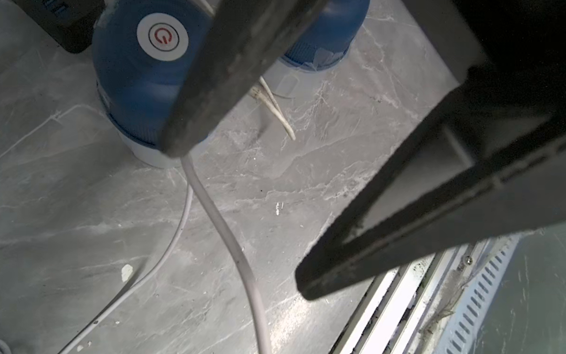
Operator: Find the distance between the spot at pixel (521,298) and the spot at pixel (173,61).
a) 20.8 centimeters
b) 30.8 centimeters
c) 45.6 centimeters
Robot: c
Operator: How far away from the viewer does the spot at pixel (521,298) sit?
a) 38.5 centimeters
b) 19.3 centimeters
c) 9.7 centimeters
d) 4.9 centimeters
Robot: a
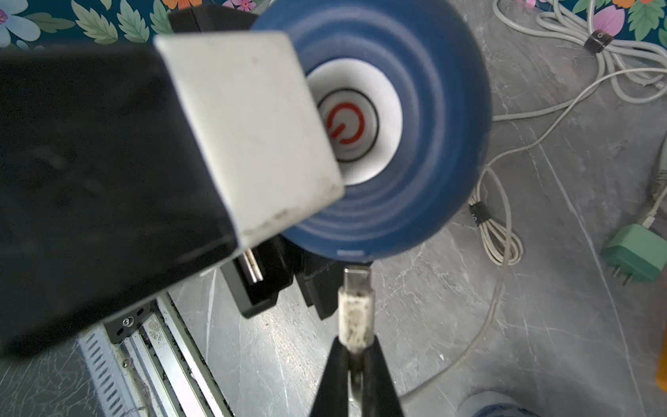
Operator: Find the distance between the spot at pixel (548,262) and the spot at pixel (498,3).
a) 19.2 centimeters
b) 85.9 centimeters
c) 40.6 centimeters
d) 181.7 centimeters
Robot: c
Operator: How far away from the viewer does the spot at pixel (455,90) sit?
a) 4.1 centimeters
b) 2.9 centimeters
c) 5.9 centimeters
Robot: c
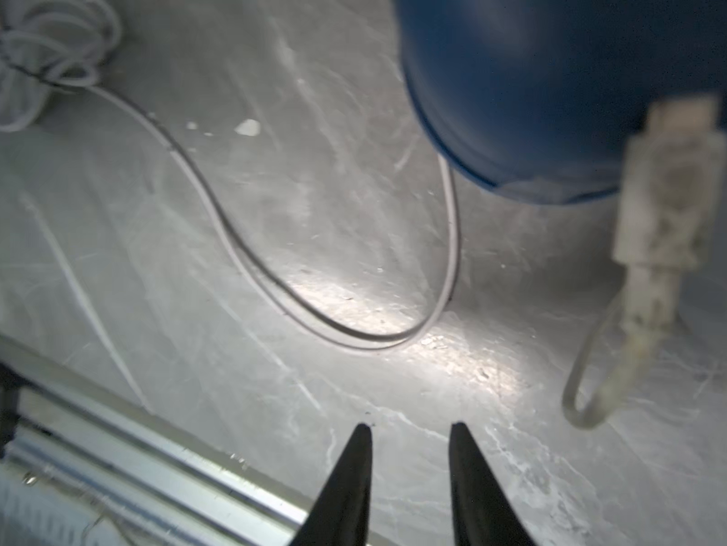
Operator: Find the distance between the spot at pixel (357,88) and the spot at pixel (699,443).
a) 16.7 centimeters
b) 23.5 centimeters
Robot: b
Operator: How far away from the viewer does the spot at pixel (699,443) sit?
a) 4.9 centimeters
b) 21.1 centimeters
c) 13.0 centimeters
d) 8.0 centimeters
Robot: c
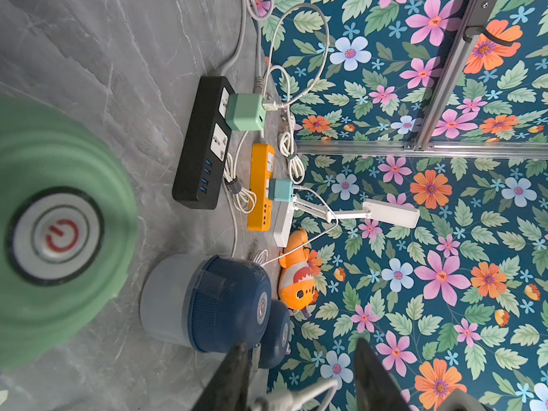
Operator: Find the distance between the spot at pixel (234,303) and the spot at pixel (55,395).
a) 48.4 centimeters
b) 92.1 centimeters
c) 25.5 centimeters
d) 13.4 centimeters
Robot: d
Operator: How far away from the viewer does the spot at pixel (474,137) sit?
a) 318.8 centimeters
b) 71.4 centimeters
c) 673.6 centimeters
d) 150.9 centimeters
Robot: b
